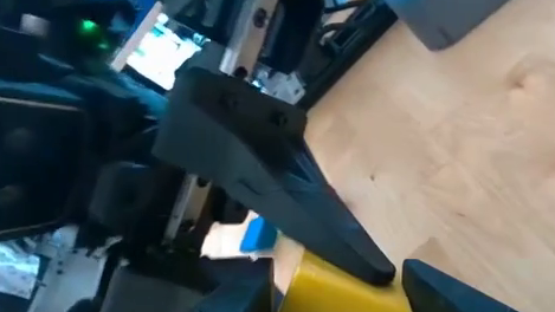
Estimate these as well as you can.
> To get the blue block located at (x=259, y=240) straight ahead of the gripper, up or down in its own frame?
down
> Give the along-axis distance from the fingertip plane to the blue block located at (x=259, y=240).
0.26 m
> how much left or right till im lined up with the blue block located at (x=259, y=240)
0.06 m left
